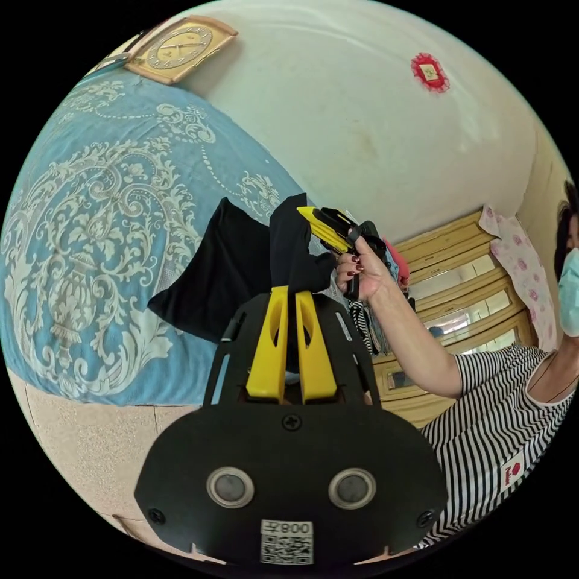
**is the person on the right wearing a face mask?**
yes, they are

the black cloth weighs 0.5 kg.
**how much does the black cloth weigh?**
the black cloth weighs 0.5 kg.

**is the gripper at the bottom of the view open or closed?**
it looks closed, with its two fingers nearly together.

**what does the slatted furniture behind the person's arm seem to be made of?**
it seems to be made of light yellowish wood with some glass or mirror panels.

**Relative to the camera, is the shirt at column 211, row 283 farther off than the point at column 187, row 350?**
yes

